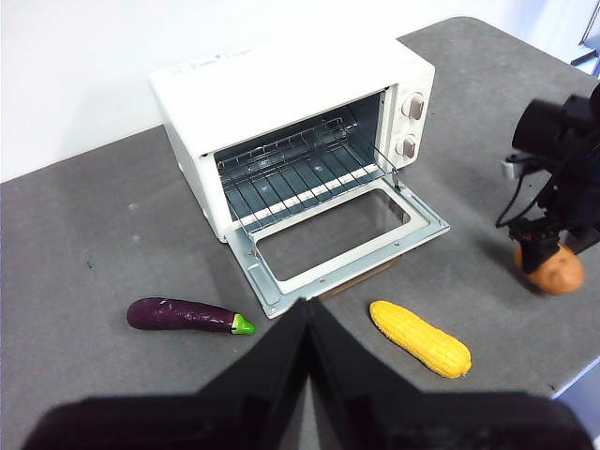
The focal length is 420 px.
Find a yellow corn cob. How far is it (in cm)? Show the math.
Location: (436, 349)
Edges: (409, 351), (428, 323)
Span in the image = √((428 - 409)² + (351 - 323)²) = 34 px
True span ≈ 4.1 cm
Depth = focal length · true span / span in the image = 420 · 4.1 / 34 = 50.6 cm
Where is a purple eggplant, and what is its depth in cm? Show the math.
Location: (155, 313)
Edges: (126, 312), (244, 317)
Span in the image = √((244 - 126)² + (317 - 312)²) = 118 px
True span ≈ 15.5 cm
Depth = focal length · true span / span in the image = 420 · 15.5 / 118 = 55.2 cm
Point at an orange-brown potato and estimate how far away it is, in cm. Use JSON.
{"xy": [559, 276], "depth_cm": 53.8}
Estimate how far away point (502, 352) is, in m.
0.537
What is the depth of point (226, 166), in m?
0.722
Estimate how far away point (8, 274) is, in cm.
65.1
